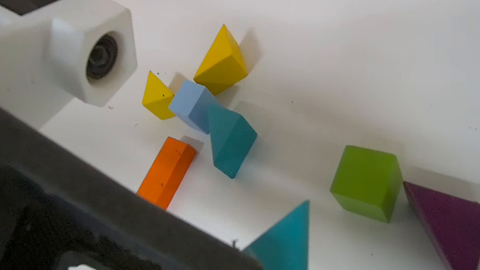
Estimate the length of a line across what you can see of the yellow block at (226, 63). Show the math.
Physical size ≈ 4.1 cm
Edge pixels: (207, 53), (246, 75)
Size in pixels = √((246 - 207)² + (75 - 53)²) = 45 px
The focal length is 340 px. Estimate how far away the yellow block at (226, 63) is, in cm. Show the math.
Depth = focal length · physical size / size in pixels = 340 · 4.1 / 45 = 31.0 cm
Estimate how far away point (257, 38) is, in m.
0.332
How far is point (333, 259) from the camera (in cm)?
21.0
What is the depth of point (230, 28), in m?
0.360
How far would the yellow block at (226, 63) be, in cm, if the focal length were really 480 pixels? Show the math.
Depth = focal length · physical size / size in pixels = 480 · 4.1 / 45 = 43.7 cm
